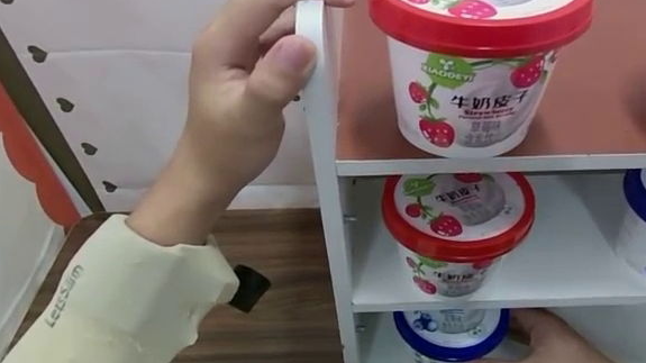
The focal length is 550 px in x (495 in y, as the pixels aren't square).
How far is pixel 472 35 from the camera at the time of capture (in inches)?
8.42

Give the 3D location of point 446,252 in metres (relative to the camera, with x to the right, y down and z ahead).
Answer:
(0.078, 0.051, 0.341)

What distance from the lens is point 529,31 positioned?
8.37 inches

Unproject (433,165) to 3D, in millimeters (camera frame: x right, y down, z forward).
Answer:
(56, -9, 275)

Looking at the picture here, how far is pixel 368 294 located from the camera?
0.383m

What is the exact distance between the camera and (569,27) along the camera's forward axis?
217mm

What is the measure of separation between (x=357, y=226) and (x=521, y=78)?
0.225 m

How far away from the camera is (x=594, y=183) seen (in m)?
0.446

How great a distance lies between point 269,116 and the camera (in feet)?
0.816

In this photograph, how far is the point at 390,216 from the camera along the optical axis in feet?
1.130

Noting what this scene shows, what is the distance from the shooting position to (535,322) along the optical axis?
1.428 feet

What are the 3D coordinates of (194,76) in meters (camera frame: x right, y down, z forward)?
(-0.062, -0.057, 0.277)

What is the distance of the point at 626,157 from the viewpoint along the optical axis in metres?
0.264
